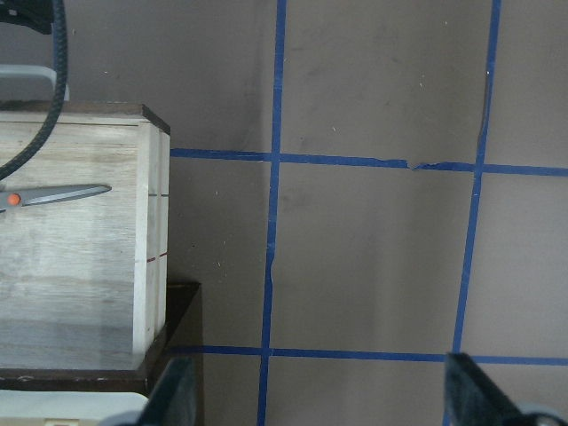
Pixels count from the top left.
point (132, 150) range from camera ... 35.3 cm
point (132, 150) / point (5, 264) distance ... 15.3 cm
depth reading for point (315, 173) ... 47.5 cm
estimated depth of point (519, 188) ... 48.3 cm
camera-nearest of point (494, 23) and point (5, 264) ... Point (5, 264)
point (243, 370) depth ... 51.0 cm
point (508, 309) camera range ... 50.6 cm
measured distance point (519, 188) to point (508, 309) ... 14.9 cm
